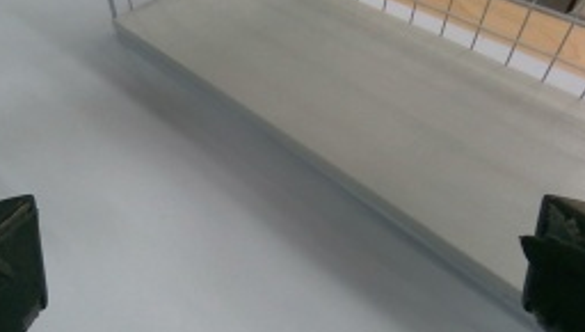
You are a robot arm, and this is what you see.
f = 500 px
Figure out whether the point at (170, 298) or the point at (359, 40) is nearer the camera.
=> point at (170, 298)
Can you measure the point at (147, 314) to the point at (389, 161), in mm? Just the number.
=> 160
Compare the depth of the point at (284, 37) and the point at (389, 161). Which is farther?
=> point at (284, 37)
The point at (172, 133) is it farther from camera than the point at (161, 248)? True or false?
=> true
Say how far the point at (172, 133) is from the point at (359, 40). (Unit: mm) Just the number.
=> 156
At what distance from the camera does the point at (147, 314) appear, in mm? Just the number.
=> 242
